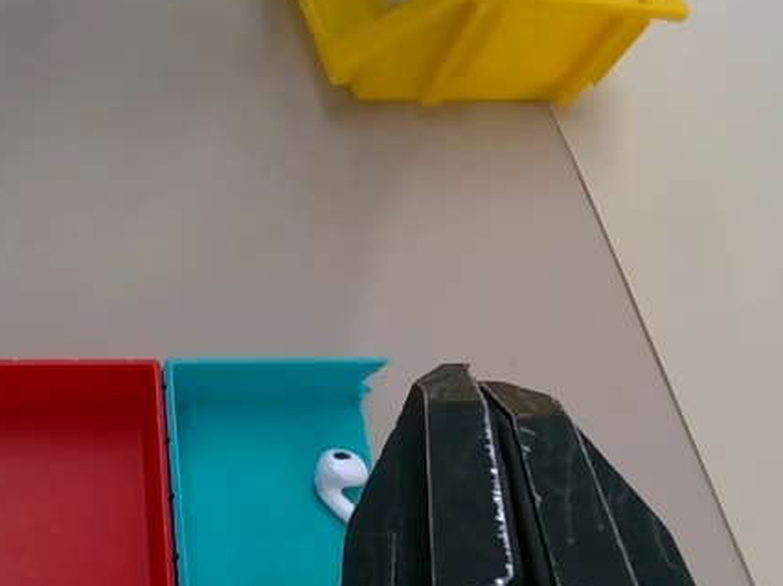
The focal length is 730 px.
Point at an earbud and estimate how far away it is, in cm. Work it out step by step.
Location: (340, 471)
Edge pixels: (327, 503), (351, 451)
Size in the image = √((351 − 327)² + (503 − 451)²) = 57 px
Actual size ≈ 1.8 cm
Depth = focal length × actual size / size in the image = 730 × 1.8 / 57 = 23.1 cm
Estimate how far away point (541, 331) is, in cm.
31.7
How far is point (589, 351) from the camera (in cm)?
32.4
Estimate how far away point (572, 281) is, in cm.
33.9
